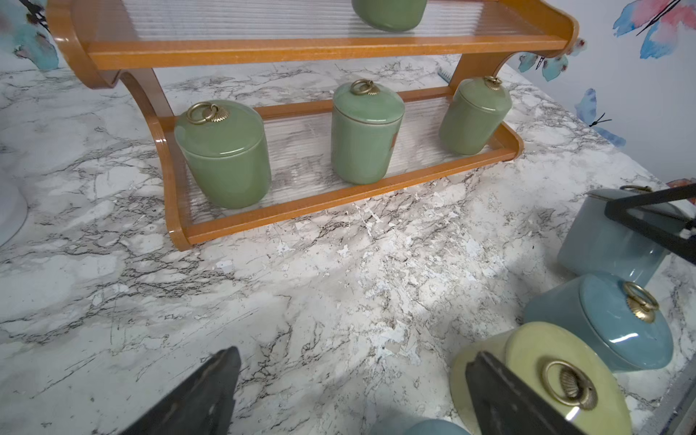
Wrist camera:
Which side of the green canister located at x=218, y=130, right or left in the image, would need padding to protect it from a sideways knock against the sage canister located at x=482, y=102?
Right

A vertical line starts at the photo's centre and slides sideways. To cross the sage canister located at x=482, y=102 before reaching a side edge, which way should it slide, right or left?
Right

